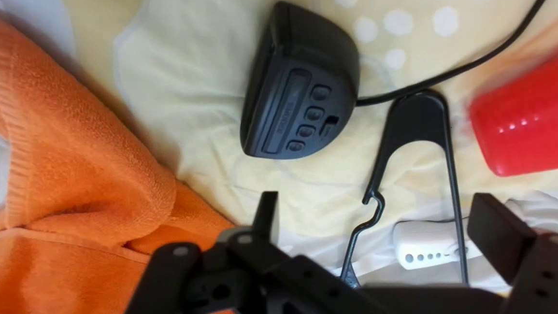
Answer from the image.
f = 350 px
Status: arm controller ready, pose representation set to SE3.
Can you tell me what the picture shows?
A black gripper hovers over pale patterned fabric where a black device with buttons, an orange cloth, a thin black frame, a white object and a shiny red object are lying.
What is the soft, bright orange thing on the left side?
It looks like an orange towel.
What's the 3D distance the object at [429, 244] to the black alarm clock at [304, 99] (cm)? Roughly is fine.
23
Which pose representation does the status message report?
The pose representation is SE3.
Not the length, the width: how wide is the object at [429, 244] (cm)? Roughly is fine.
6
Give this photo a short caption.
Household items on pale yellow fabric
